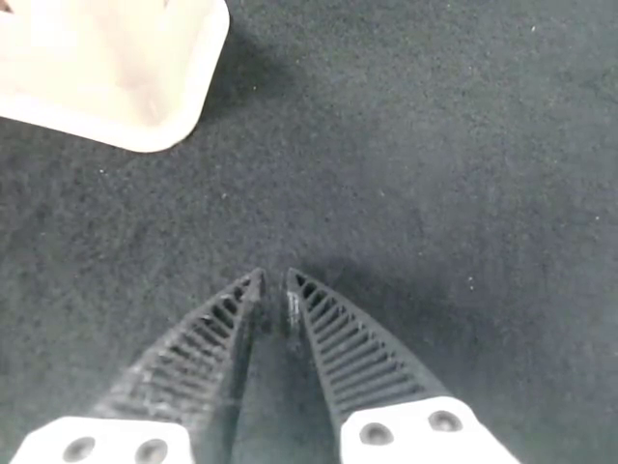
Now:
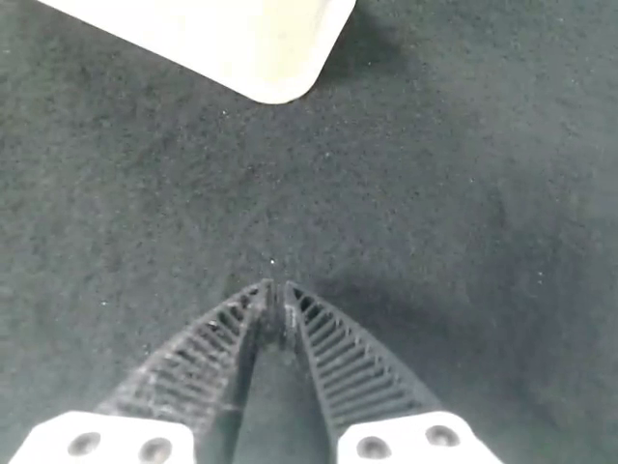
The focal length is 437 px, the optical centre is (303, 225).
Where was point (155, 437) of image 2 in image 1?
on the gripper
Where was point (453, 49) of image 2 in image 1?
[341, 57]
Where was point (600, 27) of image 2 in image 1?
[490, 6]
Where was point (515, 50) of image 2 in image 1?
[405, 47]
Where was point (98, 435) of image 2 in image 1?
on the gripper
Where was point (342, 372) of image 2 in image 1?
moved
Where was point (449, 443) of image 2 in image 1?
on the gripper
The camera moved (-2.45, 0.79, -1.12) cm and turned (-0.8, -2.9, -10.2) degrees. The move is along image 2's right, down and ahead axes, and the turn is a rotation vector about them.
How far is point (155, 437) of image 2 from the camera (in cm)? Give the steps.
Match in image 1: it moves with the camera, so can't triangulate
Estimated depth ~ 7.3 cm
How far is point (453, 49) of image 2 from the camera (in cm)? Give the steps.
Match in image 1: (341, 57)
Lens distortion: small
Corrected for the turn = (341, 57) rotated by (0.8, 2.9, 10.2) degrees = (394, 60)
Parallax in x = 394 - 453 = -59 px
Pixels from centre = 394 - 303 = 91 px
Depth = (focal length * move right - pixels from centre * move ahead) / parallax = (437 * (-2.45) - 91 * (-1.12)) / (-59) = (-1070.65 - (-101.92)) / (-59) = -968.73 / (-59) = 16.4 cm
